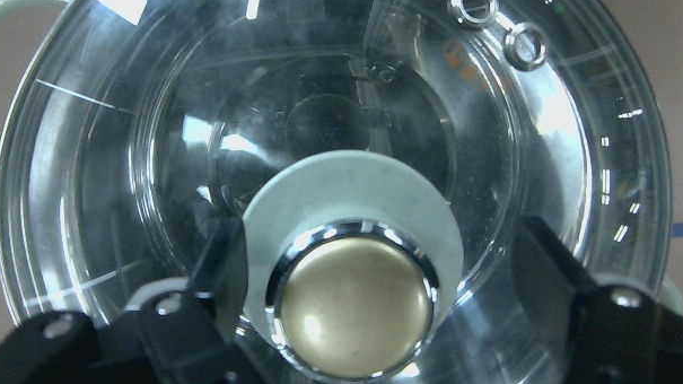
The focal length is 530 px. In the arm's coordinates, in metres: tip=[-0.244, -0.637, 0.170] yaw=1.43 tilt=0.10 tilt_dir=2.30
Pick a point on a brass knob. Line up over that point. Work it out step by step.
Brass knob: pixel (355, 297)
Going straight down, the gripper lands at: (379, 241)
Offset right in the image ~ -0.010 m
Offset up in the image ~ -0.002 m
Image right, in the arm's axes = (cos(yaw), sin(yaw)) = (cos(1.43), sin(1.43)) = (0.140, 0.990)
Image up, in the arm's axes = (-sin(yaw), cos(yaw)) = (-0.990, 0.140)
Move = offset right * image right + offset up * image up = -0.010 * (0.140, 0.990) + (-0.002) * (-0.990, 0.140) = (0.001, -0.010) m
Target = tip + move = (-0.244, -0.637) + (0.001, -0.010) = (-0.243, -0.647) m
Length of the move = sqrt(0.001**2 + (-0.010)**2) = 0.010 m
Lined up before the move (within 0.02 m)? 0.010 < 0.02, so yes
